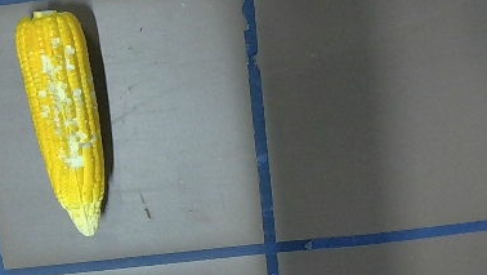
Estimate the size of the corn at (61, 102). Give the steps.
Physical size: about 18.3 cm
Edge pixels: (44, 12), (88, 236)
Size in pixels = sqrt((88 - 44)^2 + (236 - 12)^2) = 228 px
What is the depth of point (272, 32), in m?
0.472
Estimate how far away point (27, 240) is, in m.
0.518
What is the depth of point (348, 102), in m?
0.485
